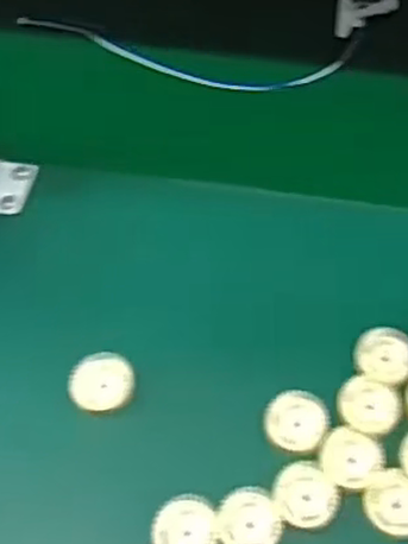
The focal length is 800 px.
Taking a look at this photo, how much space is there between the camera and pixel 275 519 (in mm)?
410

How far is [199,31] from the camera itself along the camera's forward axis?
128.7cm

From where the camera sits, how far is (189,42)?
1286mm

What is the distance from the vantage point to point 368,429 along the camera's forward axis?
435 mm

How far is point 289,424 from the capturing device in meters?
0.435

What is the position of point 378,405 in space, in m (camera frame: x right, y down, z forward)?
(0.095, 0.071, 0.440)

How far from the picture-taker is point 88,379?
1.472ft

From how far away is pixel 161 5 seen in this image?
4.082ft

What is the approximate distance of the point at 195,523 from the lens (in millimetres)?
414

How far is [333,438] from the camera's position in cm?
42.8

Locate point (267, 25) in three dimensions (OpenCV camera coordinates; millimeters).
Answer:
(104, -412, 1286)
